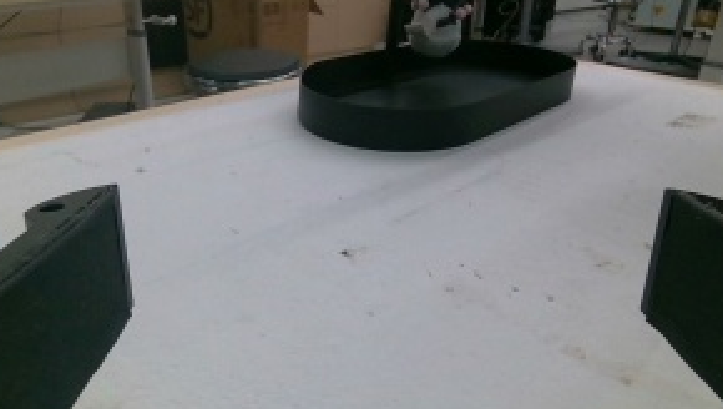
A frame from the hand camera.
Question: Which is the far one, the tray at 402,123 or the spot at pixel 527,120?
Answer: The spot at pixel 527,120.

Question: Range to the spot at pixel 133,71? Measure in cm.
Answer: 192.5 centimetres.

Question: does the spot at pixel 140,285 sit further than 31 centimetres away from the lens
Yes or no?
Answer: No.

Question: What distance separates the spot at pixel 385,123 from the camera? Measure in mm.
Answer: 360 millimetres.

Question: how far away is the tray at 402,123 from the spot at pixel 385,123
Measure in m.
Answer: 0.011 metres.

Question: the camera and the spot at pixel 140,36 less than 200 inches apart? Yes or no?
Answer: Yes.

